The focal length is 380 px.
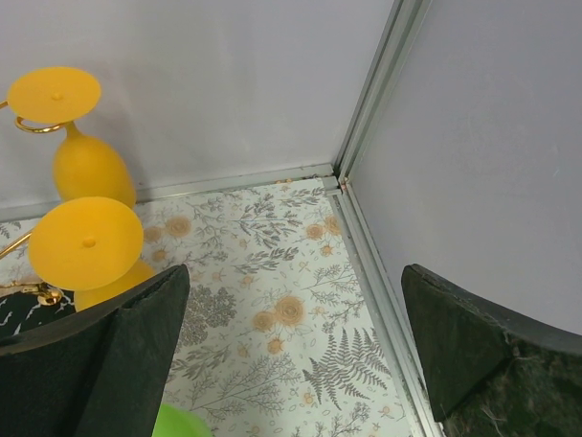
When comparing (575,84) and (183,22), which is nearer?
(575,84)

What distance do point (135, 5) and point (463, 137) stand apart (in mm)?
378

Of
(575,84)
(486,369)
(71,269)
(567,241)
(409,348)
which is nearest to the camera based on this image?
(486,369)

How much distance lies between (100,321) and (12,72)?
1.485 ft

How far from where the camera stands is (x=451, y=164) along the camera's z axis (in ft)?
1.466

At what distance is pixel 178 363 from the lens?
500 mm

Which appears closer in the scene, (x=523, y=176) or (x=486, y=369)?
(x=486, y=369)

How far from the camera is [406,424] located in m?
0.496

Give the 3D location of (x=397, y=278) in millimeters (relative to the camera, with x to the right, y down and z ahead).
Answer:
(176, 99, 614)

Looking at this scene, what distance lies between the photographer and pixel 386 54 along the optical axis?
50.1 centimetres

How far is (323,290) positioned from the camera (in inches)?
22.77

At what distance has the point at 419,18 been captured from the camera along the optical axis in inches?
17.65

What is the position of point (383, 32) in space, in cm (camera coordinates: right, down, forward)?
(12.2, -24.6, 49.4)

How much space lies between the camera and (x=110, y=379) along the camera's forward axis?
8.8cm

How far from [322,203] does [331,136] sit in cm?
11.9

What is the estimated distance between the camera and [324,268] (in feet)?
1.958

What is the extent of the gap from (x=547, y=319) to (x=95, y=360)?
1.301 feet

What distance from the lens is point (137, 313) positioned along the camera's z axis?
0.103 meters

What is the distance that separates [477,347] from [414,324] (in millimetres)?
49

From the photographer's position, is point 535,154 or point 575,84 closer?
point 575,84

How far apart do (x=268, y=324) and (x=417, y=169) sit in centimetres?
30.5

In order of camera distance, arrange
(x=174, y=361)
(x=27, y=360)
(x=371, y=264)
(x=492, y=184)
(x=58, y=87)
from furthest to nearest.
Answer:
(x=371, y=264)
(x=174, y=361)
(x=492, y=184)
(x=58, y=87)
(x=27, y=360)

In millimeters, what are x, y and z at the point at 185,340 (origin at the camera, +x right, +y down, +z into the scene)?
(-146, 169, 516)
